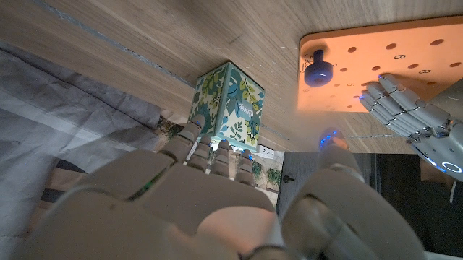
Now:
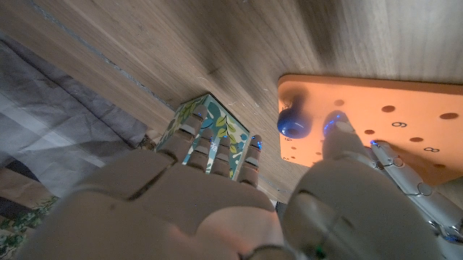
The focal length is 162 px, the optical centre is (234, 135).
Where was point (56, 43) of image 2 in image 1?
[69, 42]
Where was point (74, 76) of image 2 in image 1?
[83, 73]
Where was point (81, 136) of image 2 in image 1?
[106, 128]
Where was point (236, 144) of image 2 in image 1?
[257, 102]
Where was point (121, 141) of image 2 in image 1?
[141, 126]
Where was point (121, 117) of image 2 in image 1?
[135, 103]
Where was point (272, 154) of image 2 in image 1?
[284, 106]
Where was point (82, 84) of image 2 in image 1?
[92, 79]
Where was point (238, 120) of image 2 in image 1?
[255, 81]
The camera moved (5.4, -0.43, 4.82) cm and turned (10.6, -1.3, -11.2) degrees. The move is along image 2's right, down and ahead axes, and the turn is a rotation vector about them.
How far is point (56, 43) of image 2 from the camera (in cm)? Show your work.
In image 1: (69, 42)
Lens distortion: small, but non-square pixels can throw off triangulation
Estimated depth ≈ 31.1 cm
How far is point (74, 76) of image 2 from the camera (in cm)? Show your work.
In image 1: (83, 73)
Lens distortion: small, but non-square pixels can throw off triangulation
Estimated depth ≈ 43.0 cm
